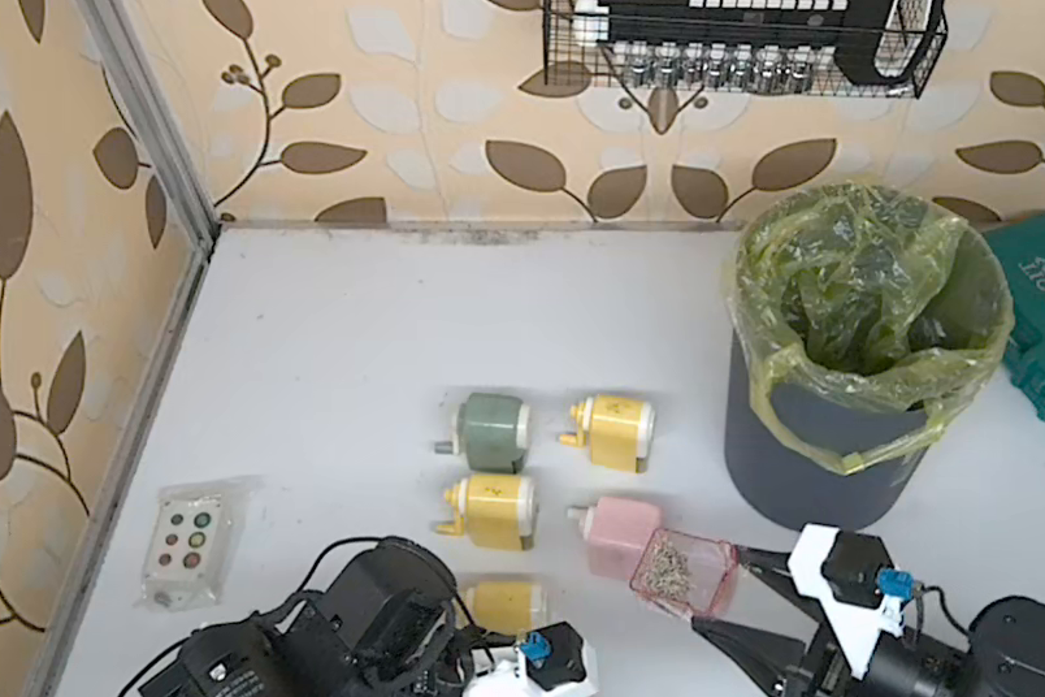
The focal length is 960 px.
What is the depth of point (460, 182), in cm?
120.8
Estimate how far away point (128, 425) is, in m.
1.104
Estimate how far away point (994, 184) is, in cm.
120.8
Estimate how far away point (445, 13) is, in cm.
102.7
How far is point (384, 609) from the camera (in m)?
0.539
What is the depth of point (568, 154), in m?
1.180
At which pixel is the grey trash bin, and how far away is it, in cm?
(784, 489), 98.7 cm
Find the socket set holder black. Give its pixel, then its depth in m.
(727, 34), 0.857 m
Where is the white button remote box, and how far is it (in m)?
(189, 531), 0.929 m
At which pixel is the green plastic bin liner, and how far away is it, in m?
(897, 297), 0.824 m
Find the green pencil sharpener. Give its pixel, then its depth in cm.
(493, 429), 96.3 cm
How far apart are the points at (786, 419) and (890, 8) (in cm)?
37.3
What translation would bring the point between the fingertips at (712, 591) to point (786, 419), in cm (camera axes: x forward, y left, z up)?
16.4, -8.1, 9.7
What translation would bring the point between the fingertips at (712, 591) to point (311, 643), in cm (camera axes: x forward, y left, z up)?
-8.0, 24.1, -0.8
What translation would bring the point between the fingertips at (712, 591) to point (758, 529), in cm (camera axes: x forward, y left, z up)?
33.4, -8.5, -3.2
